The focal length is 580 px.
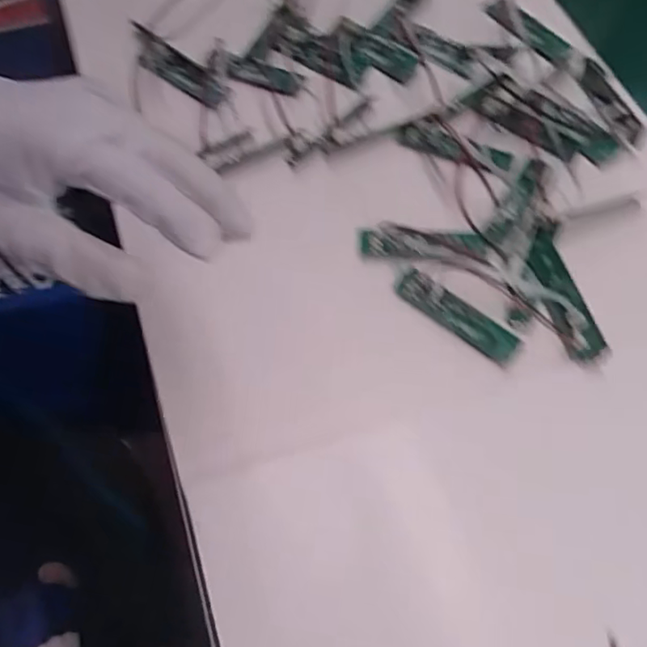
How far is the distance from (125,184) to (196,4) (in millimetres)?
303

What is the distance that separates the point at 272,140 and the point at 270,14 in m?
0.125

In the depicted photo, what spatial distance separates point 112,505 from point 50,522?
57mm

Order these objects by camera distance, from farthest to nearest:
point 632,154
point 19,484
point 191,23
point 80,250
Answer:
point 19,484 → point 191,23 → point 632,154 → point 80,250

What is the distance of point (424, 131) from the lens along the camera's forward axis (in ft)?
1.352

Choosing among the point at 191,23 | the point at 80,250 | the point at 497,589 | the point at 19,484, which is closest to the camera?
the point at 80,250

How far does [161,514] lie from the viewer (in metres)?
0.518

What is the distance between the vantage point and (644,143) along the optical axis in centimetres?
40.7

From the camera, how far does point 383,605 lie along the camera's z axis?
0.366 m

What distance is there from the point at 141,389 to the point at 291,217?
0.747 ft

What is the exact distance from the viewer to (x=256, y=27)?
0.466 m

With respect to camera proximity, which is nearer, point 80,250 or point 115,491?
point 80,250

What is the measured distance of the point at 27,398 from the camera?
1.688 feet

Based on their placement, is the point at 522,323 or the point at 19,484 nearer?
the point at 522,323

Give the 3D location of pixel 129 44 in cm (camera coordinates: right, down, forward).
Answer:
(-15.7, -22.5, 47.3)

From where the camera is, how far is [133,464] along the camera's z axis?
0.521m

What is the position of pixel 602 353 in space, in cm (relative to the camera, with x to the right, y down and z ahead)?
(15.8, 1.7, 33.1)

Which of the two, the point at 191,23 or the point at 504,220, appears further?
the point at 191,23

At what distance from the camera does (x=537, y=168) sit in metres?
0.414

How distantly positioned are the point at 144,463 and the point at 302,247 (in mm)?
266

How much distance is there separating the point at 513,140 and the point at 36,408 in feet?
1.483

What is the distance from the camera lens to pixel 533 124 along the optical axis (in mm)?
409

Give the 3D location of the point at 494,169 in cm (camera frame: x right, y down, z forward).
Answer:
(11.7, -10.5, 39.8)
